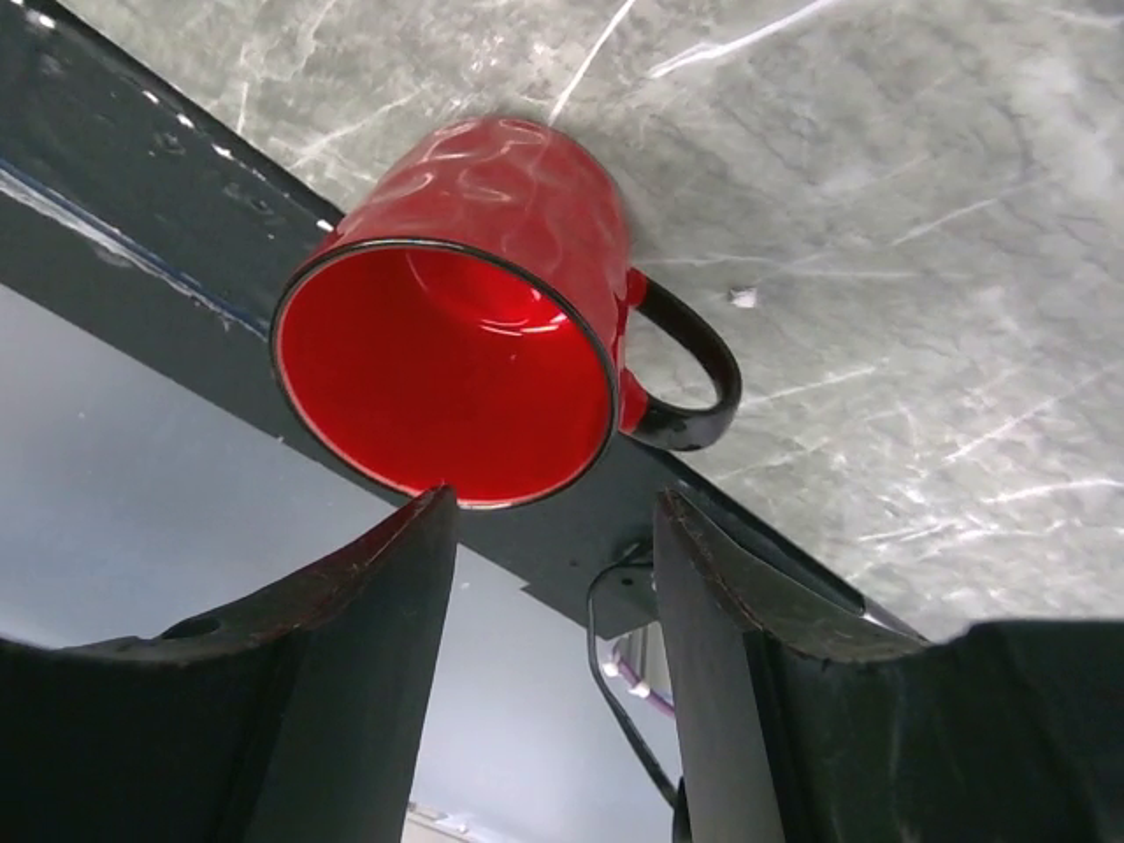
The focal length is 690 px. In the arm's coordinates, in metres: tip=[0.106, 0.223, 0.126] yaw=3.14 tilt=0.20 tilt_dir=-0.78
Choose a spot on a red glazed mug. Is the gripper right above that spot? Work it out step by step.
Red glazed mug: pixel (446, 341)
Where the gripper would land: (611, 245)
Offset right in the image ≈ -0.052 m
Offset up in the image ≈ -0.024 m
Image right, in the arm's axes = (cos(yaw), sin(yaw)) = (cos(3.14), sin(3.14)) = (-1.000, 0.002)
Image up, in the arm's axes = (-sin(yaw), cos(yaw)) = (-0.002, -1.000)
Move = offset right × image right + offset up × image up = -0.052 × (-1.000, 0.002) + (-0.024) × (-0.002, -1.000) = (0.052, 0.024) m
Goal = tip + move = (0.106, 0.223) + (0.052, 0.024) = (0.158, 0.247) m
Length of the move = √(0.052² + 0.024²) = 0.057 m
Lined up (within 0.02 m)? 0.057 ≥ 0.02, so no
